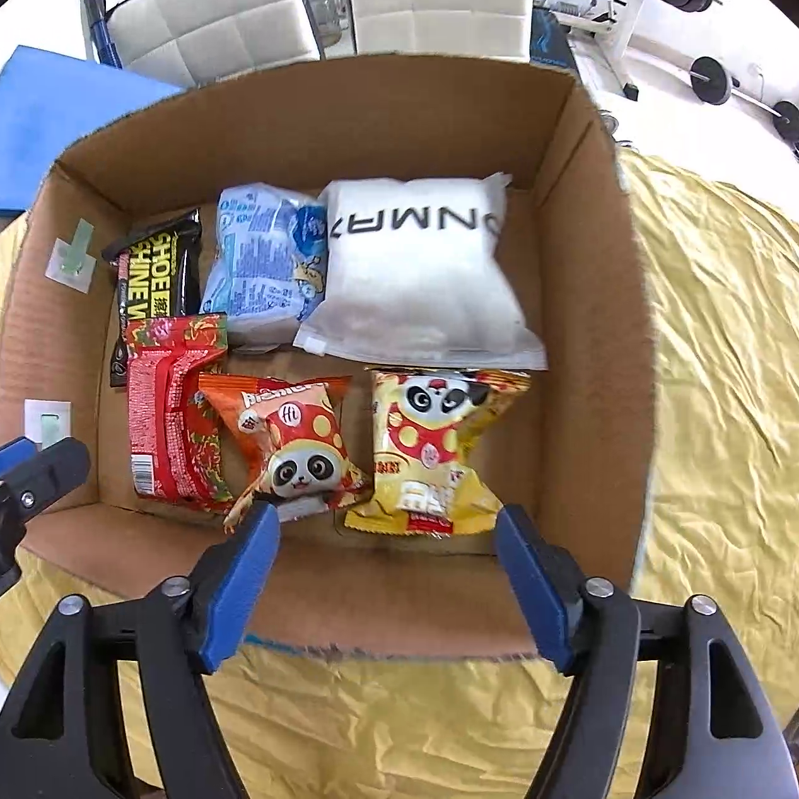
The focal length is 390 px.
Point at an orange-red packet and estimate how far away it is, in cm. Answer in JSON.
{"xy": [285, 427], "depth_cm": 17.1}
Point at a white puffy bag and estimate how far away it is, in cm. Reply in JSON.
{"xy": [418, 291], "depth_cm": 16.7}
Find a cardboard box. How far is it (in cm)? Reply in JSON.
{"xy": [569, 456], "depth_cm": 17.4}
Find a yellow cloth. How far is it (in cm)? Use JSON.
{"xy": [488, 714], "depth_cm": 20.0}
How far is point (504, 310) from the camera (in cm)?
16.7
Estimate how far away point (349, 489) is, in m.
0.199
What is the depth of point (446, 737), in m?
0.202
